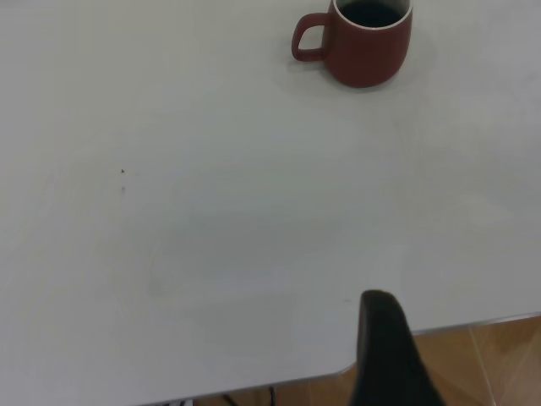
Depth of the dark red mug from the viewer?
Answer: The range from the camera to the dark red mug is 53.3 cm.
